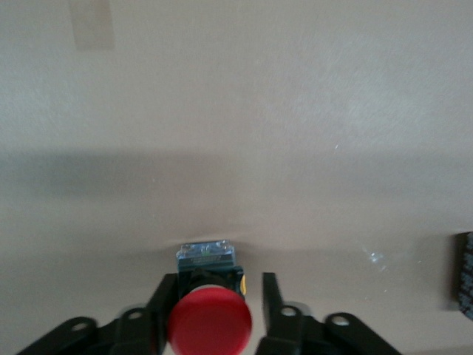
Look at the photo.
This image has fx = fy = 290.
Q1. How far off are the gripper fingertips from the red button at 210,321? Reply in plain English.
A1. Distance from the fingertips to the red button at 210,321: 3.6 centimetres.

